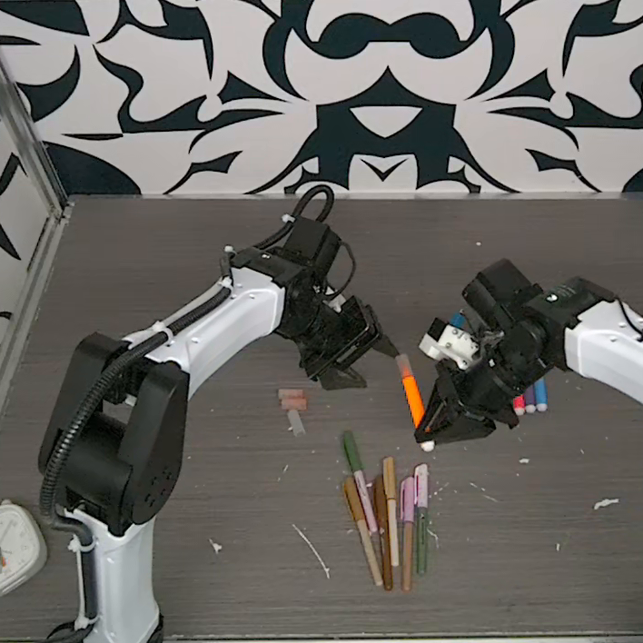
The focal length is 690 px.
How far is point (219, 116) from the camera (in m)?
1.15
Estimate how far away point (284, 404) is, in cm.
96.4
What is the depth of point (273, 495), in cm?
88.8
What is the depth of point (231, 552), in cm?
84.9
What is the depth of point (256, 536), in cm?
86.2
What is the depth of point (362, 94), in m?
1.12
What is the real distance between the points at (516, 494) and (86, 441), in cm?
58.2
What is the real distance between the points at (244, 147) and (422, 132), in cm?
30.9
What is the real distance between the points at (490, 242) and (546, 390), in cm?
29.6
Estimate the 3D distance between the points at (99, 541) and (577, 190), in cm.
101.5
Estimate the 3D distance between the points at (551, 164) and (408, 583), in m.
0.75
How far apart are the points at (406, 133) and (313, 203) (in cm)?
41.4
